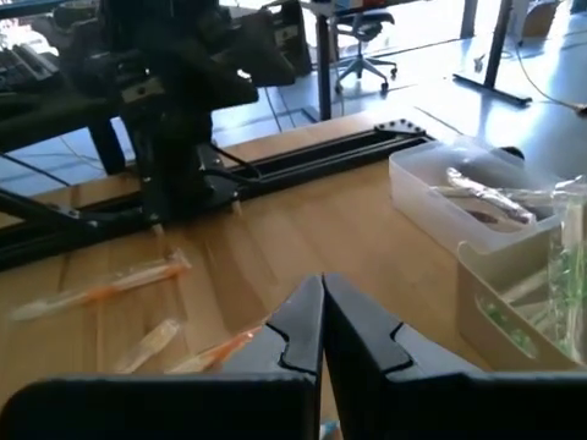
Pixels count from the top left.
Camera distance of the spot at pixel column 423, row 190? approx. 43.6 cm
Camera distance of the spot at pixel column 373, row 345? approx. 6.6 cm
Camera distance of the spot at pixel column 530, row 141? approx. 226.6 cm
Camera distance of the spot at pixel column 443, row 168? approx. 51.3 cm
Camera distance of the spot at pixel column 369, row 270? approx. 42.6 cm
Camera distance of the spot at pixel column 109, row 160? approx. 89.0 cm
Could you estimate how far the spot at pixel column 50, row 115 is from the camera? approx. 74.3 cm
